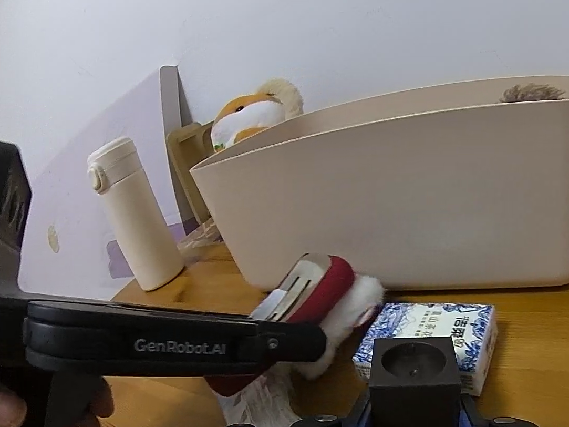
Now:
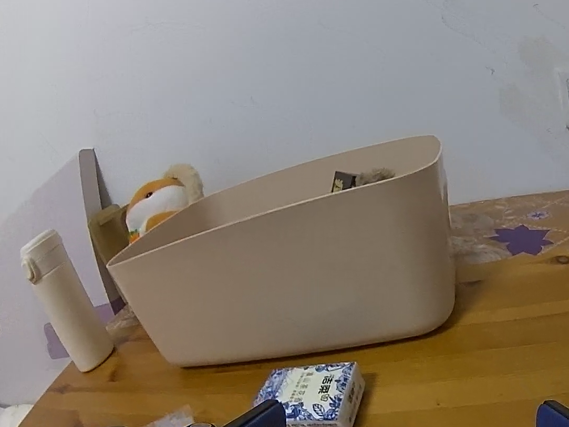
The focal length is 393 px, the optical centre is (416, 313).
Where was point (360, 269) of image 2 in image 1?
[512, 198]
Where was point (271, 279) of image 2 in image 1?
[402, 196]
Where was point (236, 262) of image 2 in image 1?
[360, 171]
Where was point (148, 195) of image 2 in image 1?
[239, 109]
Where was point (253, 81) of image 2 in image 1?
[363, 4]
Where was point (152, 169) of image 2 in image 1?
[243, 88]
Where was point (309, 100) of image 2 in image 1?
[424, 28]
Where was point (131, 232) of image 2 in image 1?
[216, 146]
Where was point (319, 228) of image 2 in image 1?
[473, 142]
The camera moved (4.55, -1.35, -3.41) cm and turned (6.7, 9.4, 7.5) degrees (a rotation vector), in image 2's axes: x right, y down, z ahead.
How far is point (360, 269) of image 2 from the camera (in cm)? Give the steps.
Match in image 1: (512, 198)
Lens distortion: too large to triangulate
Estimated depth: about 24.1 cm
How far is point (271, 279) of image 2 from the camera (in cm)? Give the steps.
Match in image 1: (402, 196)
Lens distortion: too large to triangulate
Estimated depth: about 24.3 cm
